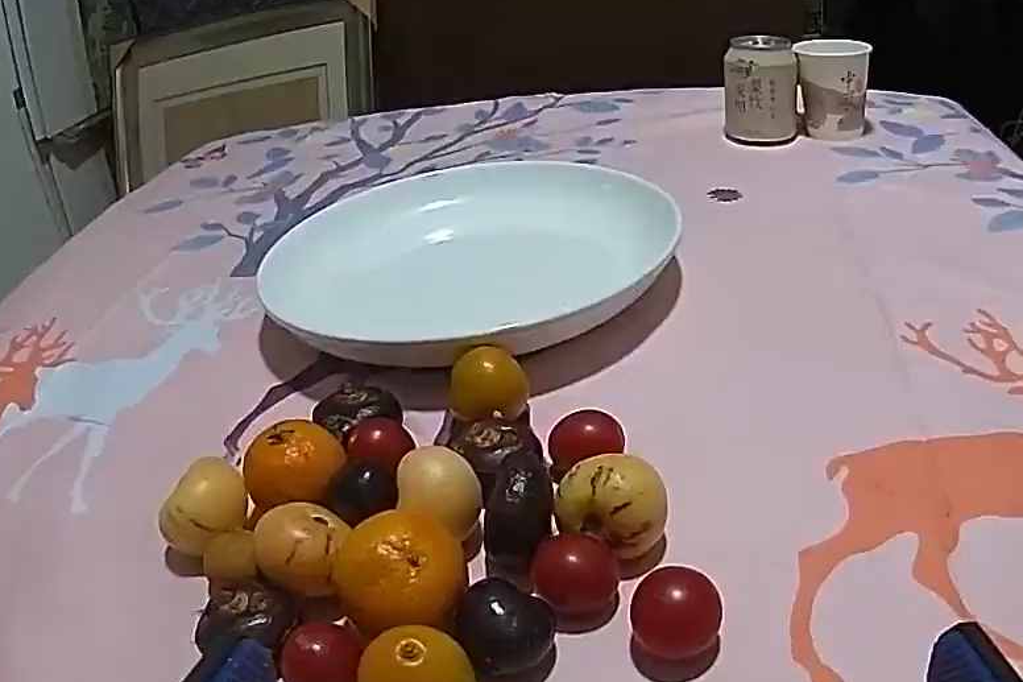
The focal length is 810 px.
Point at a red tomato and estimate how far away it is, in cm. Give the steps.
Location: (678, 604)
Endpoints: (676, 566), (676, 660)
Span in pixels = 660 - 566 = 94 px
Actual span ≈ 3.1 cm
Depth = focal length * actual span / span in pixels = 810 * 3.1 / 94 = 26.7 cm
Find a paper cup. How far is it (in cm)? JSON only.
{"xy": [832, 63], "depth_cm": 64.2}
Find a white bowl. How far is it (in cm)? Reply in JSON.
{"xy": [509, 253], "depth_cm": 51.4}
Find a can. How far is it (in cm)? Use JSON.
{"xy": [758, 63], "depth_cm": 64.3}
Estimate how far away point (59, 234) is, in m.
1.460
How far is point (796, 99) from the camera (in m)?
0.673
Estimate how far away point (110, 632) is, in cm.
27.7
